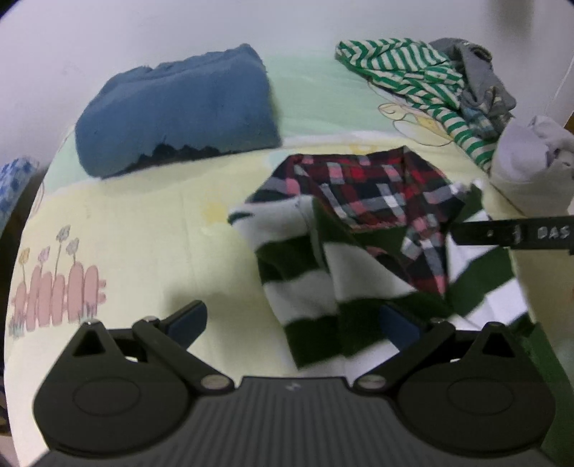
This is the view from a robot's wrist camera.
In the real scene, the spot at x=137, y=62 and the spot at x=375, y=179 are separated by 37.5 cm, point to point.
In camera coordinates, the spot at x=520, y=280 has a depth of 19.0 cm.
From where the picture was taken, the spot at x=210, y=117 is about 19.4 cm away.
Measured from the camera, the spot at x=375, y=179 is 23.0 cm away.
